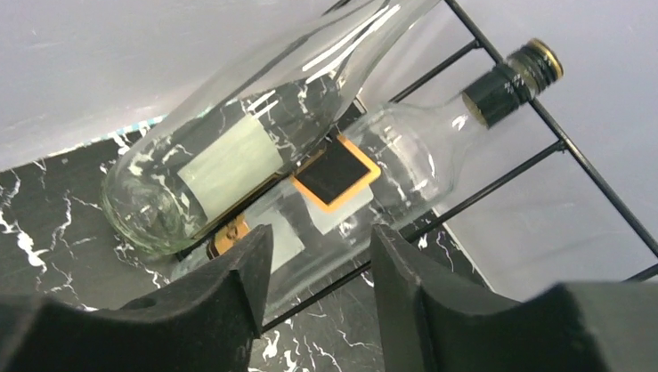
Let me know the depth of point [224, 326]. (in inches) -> 3.2 in.
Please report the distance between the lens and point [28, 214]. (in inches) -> 11.3 in.
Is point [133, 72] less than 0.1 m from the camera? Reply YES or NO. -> NO.
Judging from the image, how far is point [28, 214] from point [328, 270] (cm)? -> 23.6 cm.
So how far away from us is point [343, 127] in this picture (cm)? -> 44.5 cm.
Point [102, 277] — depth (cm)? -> 28.8 cm.
